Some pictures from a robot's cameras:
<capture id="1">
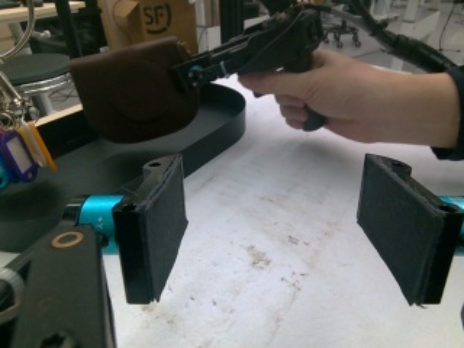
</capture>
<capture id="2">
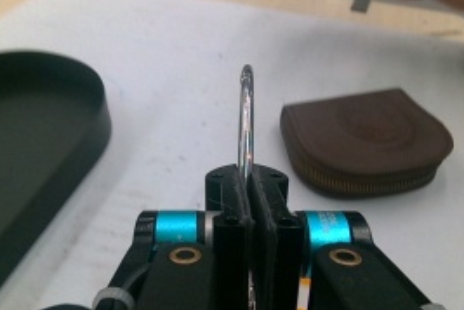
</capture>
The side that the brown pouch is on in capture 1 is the left.
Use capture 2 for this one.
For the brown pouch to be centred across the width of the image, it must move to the left.
